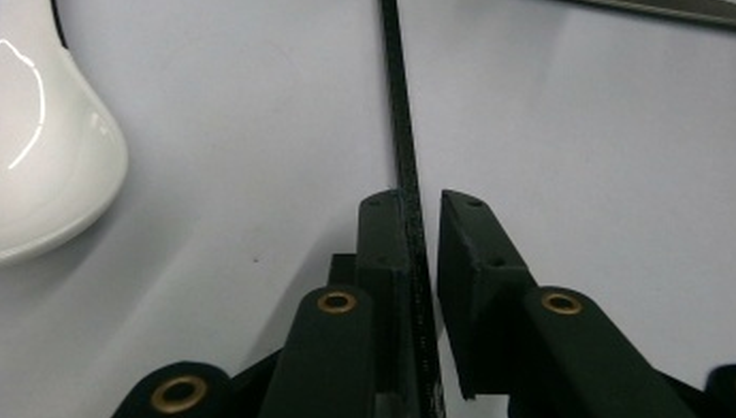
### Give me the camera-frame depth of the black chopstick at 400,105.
14.1 centimetres

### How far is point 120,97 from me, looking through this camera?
13.2 centimetres

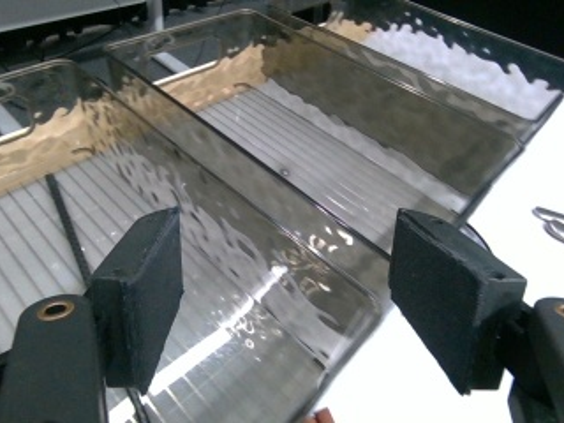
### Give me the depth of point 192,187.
21.5 centimetres

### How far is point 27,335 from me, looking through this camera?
5.6 centimetres

